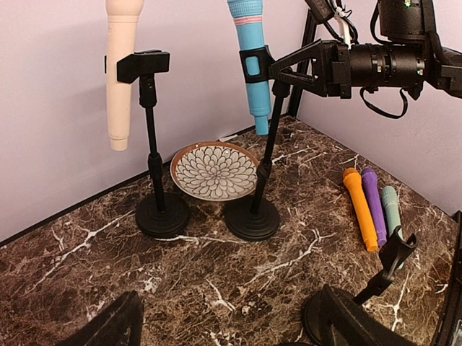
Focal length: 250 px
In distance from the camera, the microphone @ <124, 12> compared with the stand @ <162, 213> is closer.
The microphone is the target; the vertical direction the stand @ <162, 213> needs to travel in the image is up.
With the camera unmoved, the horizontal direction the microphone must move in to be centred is right.
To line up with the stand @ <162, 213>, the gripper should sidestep left.
